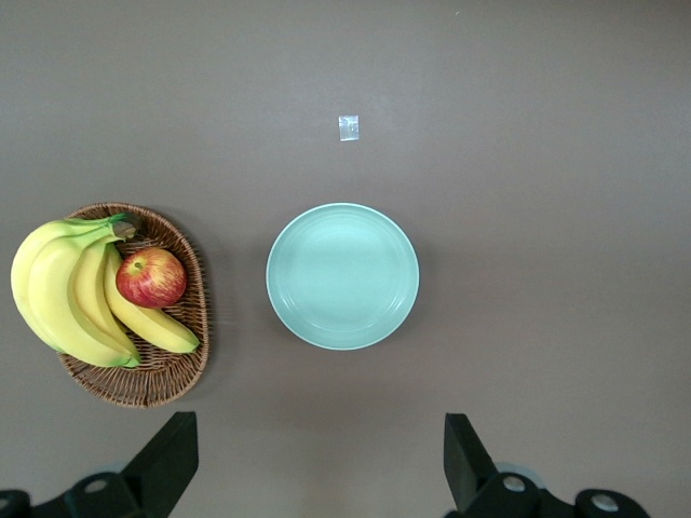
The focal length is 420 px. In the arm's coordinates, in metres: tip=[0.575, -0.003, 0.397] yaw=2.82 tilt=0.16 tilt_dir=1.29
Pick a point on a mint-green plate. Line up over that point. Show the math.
Mint-green plate: pixel (341, 269)
Going straight down, the gripper lands at: (338, 236)
Gap right in the picture ≈ 0.002 m
Gap up in the picture ≈ -0.045 m
Picture right, in the arm's axes = (cos(yaw), sin(yaw)) = (cos(2.82), sin(2.82)) = (-0.949, 0.316)
Picture up, in the arm's axes = (-sin(yaw), cos(yaw)) = (-0.316, -0.949)
Move = gap right · picture right + gap up · picture up = 0.002 · (-0.949, 0.316) + (-0.045) · (-0.316, -0.949) = (0.012, 0.043) m
New position = tip + move = (0.575, -0.003) + (0.012, 0.043) = (0.587, 0.040) m
Length of the move = √(0.012² + 0.043²) = 0.045 m
Already lined up (within 0.02 m)? 0.045 ≥ 0.02, so no
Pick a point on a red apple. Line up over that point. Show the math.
Red apple: pixel (152, 277)
Going straight down, the gripper lands at: (338, 236)
Gap right in the picture ≈ -0.218 m
Gap up in the picture ≈ -0.033 m
Picture right, in the arm's axes = (cos(yaw), sin(yaw)) = (cos(2.82), sin(2.82)) = (-0.949, 0.316)
Picture up, in the arm's axes = (-sin(yaw), cos(yaw)) = (-0.316, -0.949)
Move = gap right · picture right + gap up · picture up = -0.218 · (-0.949, 0.316) + (-0.033) · (-0.316, -0.949) = (0.217, -0.038) m
New position = tip + move = (0.575, -0.003) + (0.217, -0.038) = (0.792, -0.041) m
Length of the move = √(0.217² + (-0.038)²) = 0.220 m
Already lined up (within 0.02 m)? 0.220 ≥ 0.02, so no
